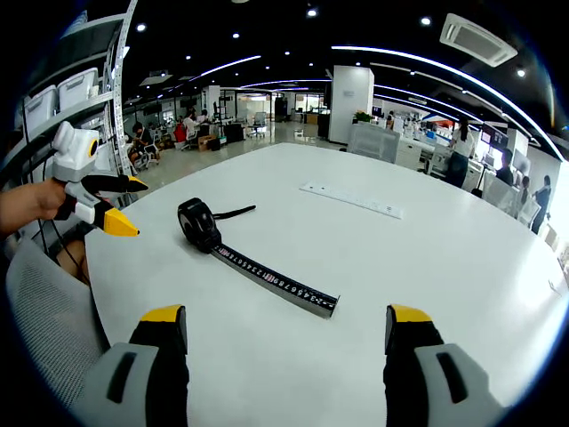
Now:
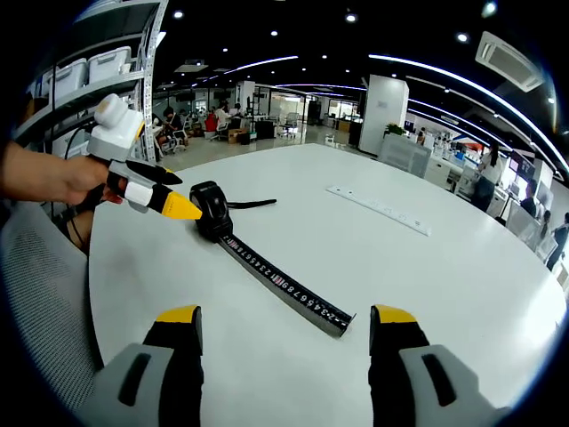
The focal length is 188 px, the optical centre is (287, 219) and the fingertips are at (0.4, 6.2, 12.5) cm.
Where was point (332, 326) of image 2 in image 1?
[321, 309]
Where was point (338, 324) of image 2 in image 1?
[326, 306]
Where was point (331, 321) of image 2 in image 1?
[320, 305]
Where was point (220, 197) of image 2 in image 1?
[206, 212]
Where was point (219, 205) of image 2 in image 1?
[206, 219]
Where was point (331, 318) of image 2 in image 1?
[319, 302]
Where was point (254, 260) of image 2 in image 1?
[246, 263]
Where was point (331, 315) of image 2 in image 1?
[319, 300]
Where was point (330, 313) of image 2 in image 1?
[318, 298]
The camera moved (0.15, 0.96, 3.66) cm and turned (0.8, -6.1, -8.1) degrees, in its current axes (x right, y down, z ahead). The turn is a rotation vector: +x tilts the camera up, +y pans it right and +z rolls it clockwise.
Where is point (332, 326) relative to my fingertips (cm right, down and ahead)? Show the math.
Match in image 1: (321, 309)
Lens distortion: too large to triangulate
Depth: about 17.3 cm
Right of the camera: about 4.7 cm
Down from the camera: about 11.4 cm
From the fingertips = (right, down, depth) - fingertips = (4.7, 11.4, 17.3) - (0.4, 6.2, 12.5) = (4.3, 5.2, 4.8) cm
Would closing now pinch that exact spot? no
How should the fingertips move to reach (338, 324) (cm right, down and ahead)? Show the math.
Match in image 1: (326, 306)
Lens distortion: too large to triangulate
Depth: about 17.1 cm
Right of the camera: about 5.3 cm
Down from the camera: about 11.0 cm
From the fingertips = (right, down, depth) - fingertips = (5.3, 11.0, 17.1) - (0.4, 6.2, 12.5) = (4.9, 4.8, 4.6) cm
Would closing now pinch that exact spot? no
